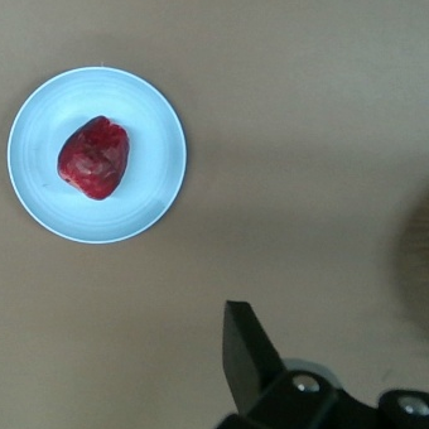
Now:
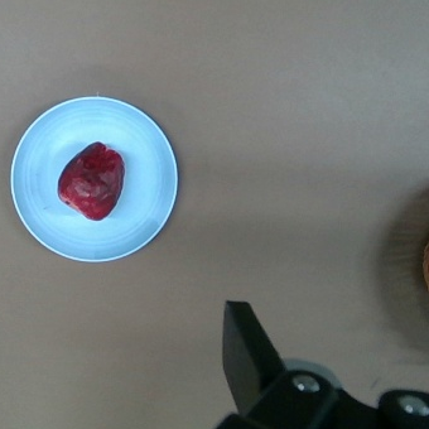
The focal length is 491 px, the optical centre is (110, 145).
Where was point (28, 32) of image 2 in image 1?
out of view
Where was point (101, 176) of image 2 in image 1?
[104, 152]
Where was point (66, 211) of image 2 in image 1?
[66, 189]
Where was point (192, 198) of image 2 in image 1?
[201, 178]
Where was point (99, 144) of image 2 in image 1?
[102, 118]
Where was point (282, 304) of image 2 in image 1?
[292, 292]
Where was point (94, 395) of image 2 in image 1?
[92, 381]
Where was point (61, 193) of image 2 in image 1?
[61, 170]
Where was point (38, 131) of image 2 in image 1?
[37, 103]
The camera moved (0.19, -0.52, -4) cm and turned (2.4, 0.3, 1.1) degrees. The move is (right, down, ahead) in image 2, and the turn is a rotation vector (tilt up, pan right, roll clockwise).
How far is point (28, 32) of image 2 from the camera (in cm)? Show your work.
In image 1: out of view, so can't triangulate
Depth ~ 59.8 cm
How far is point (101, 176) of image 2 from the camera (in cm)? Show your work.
In image 1: (104, 152)
Lens distortion: small
Without the rotation = (104, 152) rotated by (-2.4, -0.3, -1.1) degrees = (102, 173)
Parallax in y = 173 - 176 = -3 px, too small to triangulate
Depth ~ 50.5 cm
